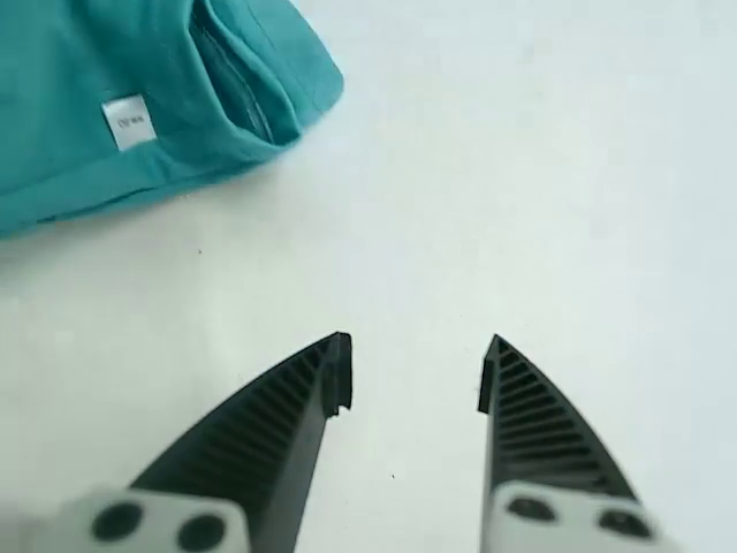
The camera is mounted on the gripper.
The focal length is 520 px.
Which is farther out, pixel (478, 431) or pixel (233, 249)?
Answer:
Pixel (478, 431)
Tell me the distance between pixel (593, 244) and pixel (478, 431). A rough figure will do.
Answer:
About 0.09 m
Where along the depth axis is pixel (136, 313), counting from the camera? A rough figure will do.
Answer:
About 0.20 m
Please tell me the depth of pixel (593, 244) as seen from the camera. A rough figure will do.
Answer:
About 0.22 m
